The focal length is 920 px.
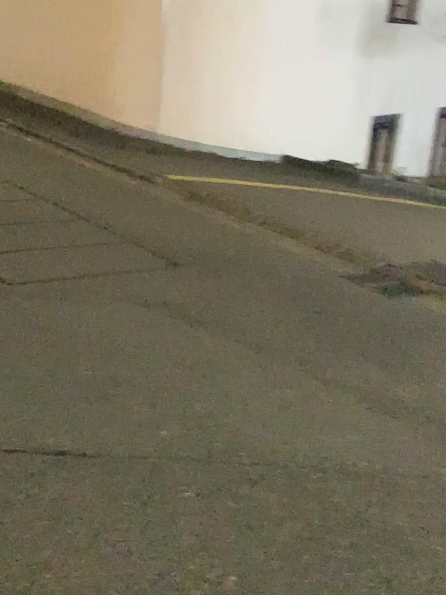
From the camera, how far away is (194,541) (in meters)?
2.88

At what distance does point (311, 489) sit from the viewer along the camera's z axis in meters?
3.29

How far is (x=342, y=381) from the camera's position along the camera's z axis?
168 inches

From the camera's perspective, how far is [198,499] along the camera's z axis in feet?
10.3

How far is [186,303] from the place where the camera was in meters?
4.96

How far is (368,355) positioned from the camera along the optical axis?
4.62 m

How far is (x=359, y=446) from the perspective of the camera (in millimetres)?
3666

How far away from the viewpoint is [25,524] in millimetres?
2837
